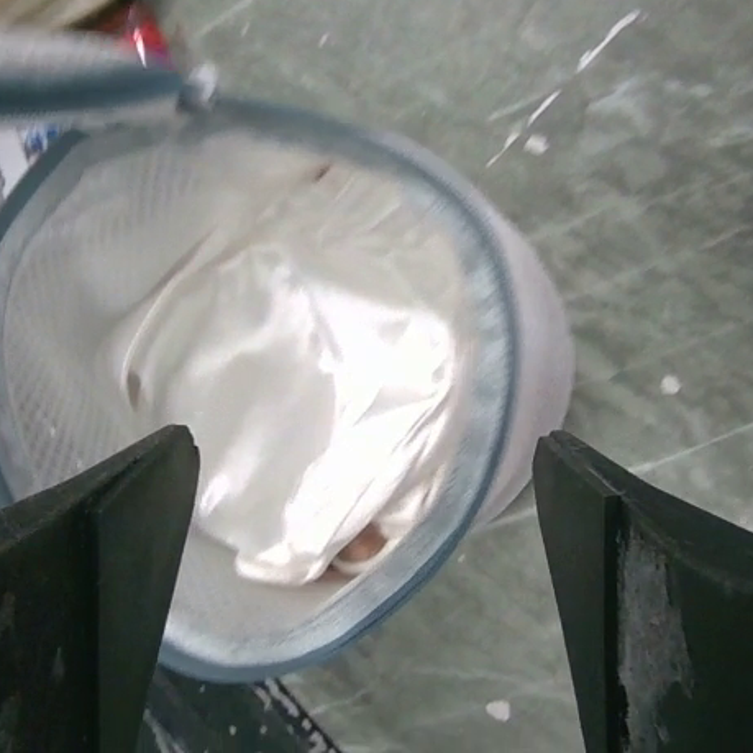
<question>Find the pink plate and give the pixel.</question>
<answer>No pink plate in view, so I can't say.</answer>
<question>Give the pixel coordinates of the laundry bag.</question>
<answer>(488, 360)</answer>
